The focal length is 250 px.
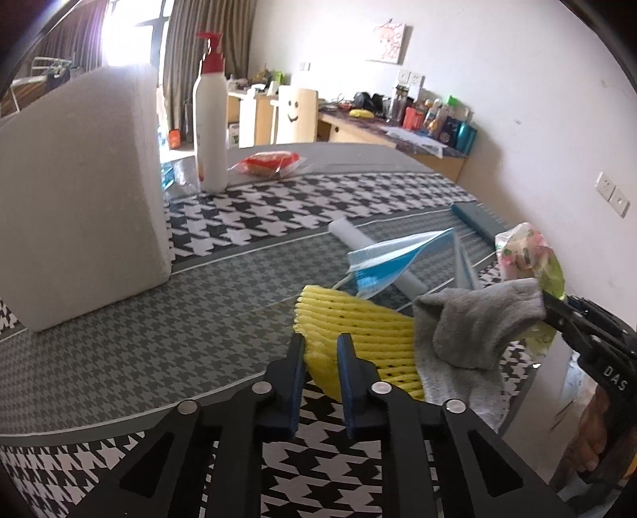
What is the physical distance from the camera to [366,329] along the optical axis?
13.0cm

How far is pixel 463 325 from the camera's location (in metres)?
0.114

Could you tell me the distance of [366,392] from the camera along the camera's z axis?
0.253 ft

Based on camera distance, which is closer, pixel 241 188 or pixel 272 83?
pixel 241 188

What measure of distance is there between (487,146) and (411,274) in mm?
1081

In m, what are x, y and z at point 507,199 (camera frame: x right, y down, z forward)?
(0.836, -0.350, 0.822)

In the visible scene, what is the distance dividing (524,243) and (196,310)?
22.4 centimetres

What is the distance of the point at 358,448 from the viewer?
108 millimetres

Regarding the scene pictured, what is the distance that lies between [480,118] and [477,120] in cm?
2.1

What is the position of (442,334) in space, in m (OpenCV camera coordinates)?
(0.067, 0.031, 0.120)

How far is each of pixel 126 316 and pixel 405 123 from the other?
124.0 centimetres

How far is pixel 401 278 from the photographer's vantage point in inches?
7.81

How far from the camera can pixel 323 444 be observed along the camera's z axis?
0.108m

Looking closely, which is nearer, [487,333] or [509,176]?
[487,333]

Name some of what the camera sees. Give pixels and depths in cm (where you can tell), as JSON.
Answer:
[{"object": "red snack packet", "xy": [266, 161], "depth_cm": 29.7}, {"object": "grey sock", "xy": [473, 319], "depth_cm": 11.1}, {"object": "white pump bottle", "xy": [211, 119], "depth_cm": 19.9}, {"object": "white tube", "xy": [350, 234], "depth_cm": 22.5}, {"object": "yellow foam net sleeve", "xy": [358, 331]}, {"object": "white box", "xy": [83, 200]}]

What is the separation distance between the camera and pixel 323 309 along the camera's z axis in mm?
137

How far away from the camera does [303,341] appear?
0.112 m

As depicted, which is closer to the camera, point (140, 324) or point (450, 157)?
point (140, 324)
